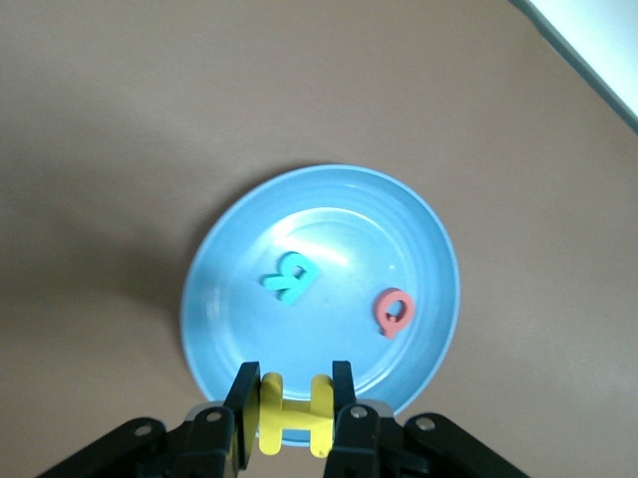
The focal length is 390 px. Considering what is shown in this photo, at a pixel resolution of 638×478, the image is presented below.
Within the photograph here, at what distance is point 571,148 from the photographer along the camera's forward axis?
1.098 ft

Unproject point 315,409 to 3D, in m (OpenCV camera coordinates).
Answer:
(-0.002, 0.064, 0.145)

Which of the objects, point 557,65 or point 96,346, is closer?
point 96,346

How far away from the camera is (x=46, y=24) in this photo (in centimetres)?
20.9

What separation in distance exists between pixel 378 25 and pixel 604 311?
0.343 meters

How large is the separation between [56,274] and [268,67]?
0.599ft

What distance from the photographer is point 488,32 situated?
0.293 m

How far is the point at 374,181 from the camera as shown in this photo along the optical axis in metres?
0.259

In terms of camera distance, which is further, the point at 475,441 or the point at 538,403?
the point at 538,403

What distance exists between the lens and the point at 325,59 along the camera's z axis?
25.8cm

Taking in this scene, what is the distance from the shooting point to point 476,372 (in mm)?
338

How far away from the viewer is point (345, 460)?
8.8 centimetres

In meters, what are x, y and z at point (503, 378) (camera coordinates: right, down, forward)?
(0.167, 0.126, 0.349)

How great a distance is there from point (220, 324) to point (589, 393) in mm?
377

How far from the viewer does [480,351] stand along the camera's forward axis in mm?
336

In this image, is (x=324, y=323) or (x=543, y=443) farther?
(x=543, y=443)

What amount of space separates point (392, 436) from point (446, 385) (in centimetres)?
24.5
